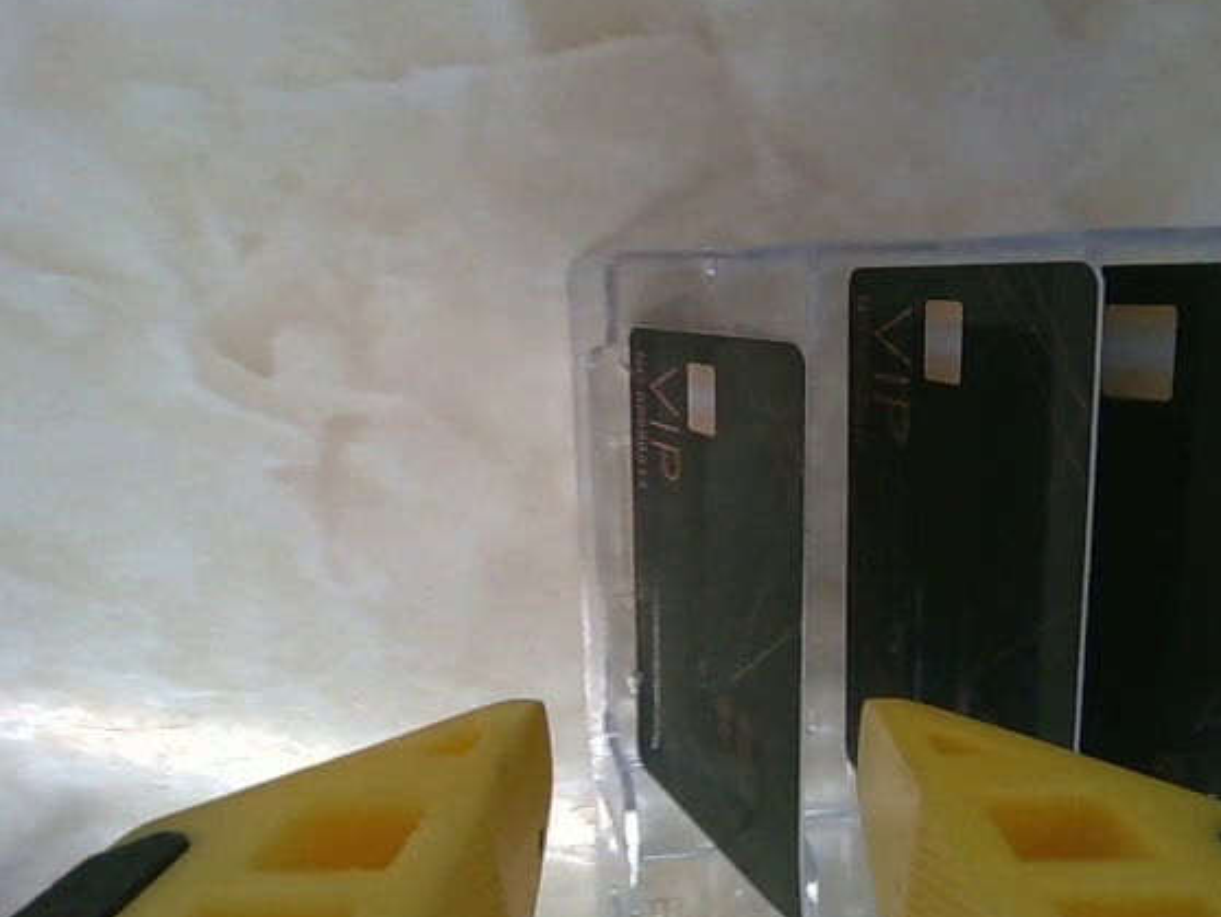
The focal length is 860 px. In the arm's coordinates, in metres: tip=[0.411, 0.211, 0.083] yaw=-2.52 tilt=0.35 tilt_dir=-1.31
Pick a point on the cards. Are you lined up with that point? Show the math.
Cards: pixel (723, 605)
Spot straight below the gripper: (662, 581)
Error right in the image ≈ 0.009 m
Error up in the image ≈ 0.000 m
Image right, in the arm's axes = (cos(yaw), sin(yaw)) = (cos(-2.52), sin(-2.52)) = (-0.813, -0.582)
Image up, in the arm's axes = (-sin(yaw), cos(yaw)) = (0.582, -0.813)
Move = error right · image right + error up · image up = 0.009 · (-0.813, -0.582) + 0.000 · (0.582, -0.813) = (-0.007, -0.005) m
Target = tip + move = (0.411, 0.211) + (-0.007, -0.005) = (0.404, 0.206) m
Length of the move = √((-0.007)² + (-0.005)²) = 0.009 m
Lined up (within 0.02 m)? 0.009 < 0.02, so yes
